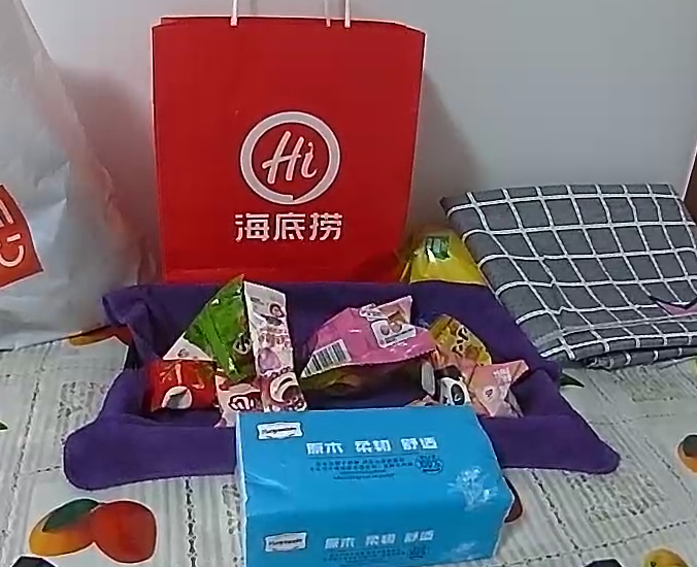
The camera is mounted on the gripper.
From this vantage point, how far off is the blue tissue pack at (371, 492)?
It's about 33.0 cm away.
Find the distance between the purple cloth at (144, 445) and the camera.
Depth: 38.7 cm.
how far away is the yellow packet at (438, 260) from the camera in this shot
Its depth is about 63.7 cm.
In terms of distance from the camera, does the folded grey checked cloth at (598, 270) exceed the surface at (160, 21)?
Yep
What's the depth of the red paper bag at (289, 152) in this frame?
Approximately 53.2 cm.
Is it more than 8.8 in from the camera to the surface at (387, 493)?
Yep
